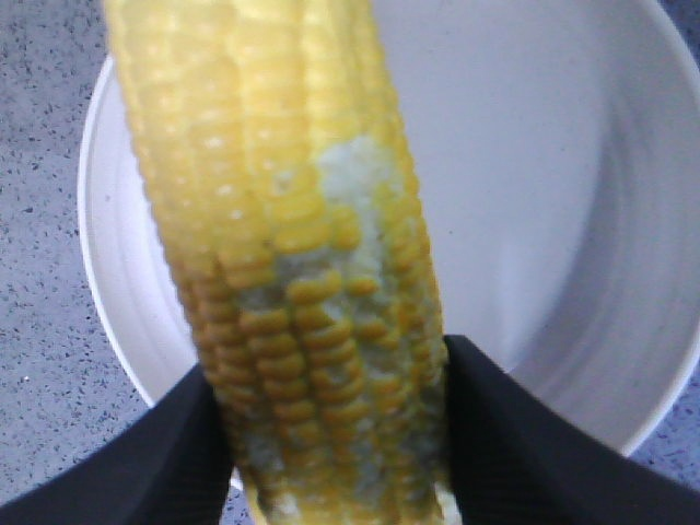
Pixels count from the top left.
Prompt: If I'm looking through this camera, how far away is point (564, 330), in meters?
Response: Approximately 0.161 m

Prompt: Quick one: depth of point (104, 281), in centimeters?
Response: Approximately 19.8 cm

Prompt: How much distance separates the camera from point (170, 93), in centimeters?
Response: Approximately 7.3 cm

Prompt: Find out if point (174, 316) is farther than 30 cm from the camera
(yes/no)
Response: No

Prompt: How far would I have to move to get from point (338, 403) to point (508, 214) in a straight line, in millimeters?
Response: Approximately 100 mm

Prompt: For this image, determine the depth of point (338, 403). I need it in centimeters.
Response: Approximately 8.8 cm

